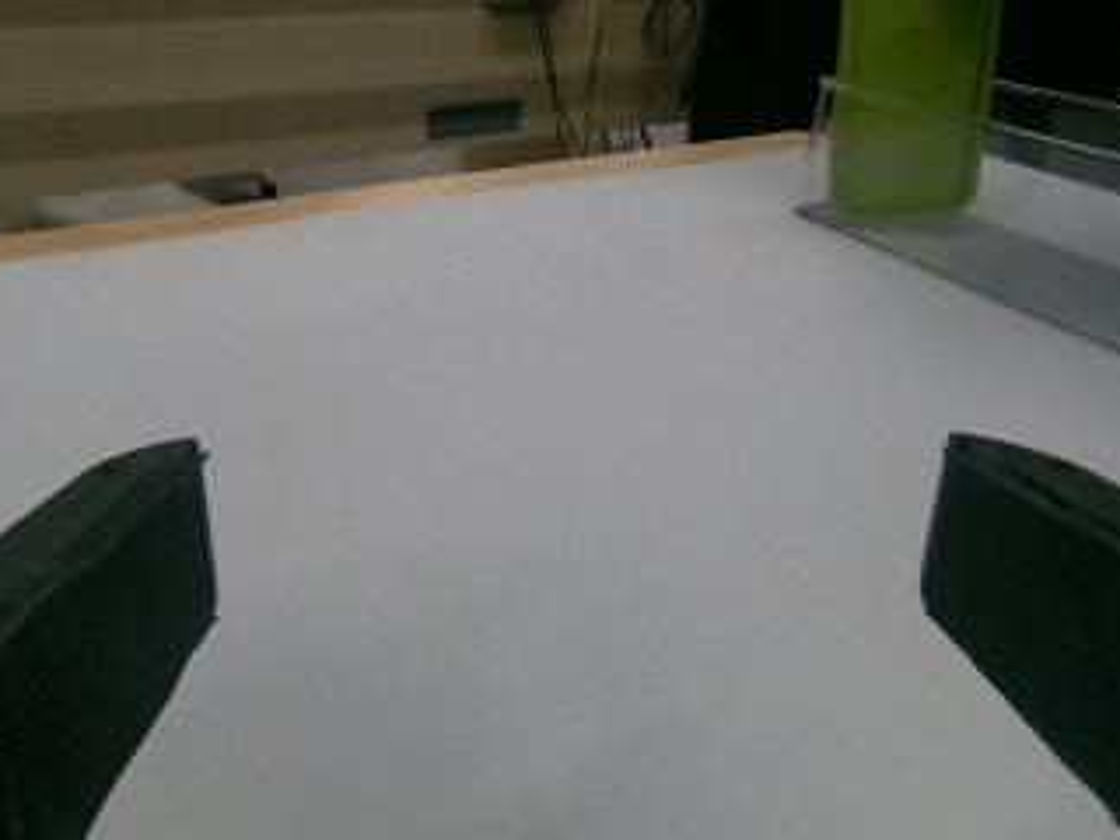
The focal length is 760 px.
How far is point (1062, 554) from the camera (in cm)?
7.3
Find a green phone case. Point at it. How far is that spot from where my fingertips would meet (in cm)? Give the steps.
Where the fingertips would meet: at (552, 470), depth ≈ 11.4 cm
Green phone case: at (915, 57), depth ≈ 40.3 cm
Ahead = object depth − fingertip depth = 40.3 − 11.4 = 28.9 cm
Right of the fingertips ≈ 21.9 cm
Down from the fingertips ≈ -20.2 cm
Total distance = √(ahead² + right² + down²) = √(28.9² + 21.9² + (-20.2)²) = 41.5 cm
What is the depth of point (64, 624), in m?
0.063
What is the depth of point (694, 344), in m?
0.311
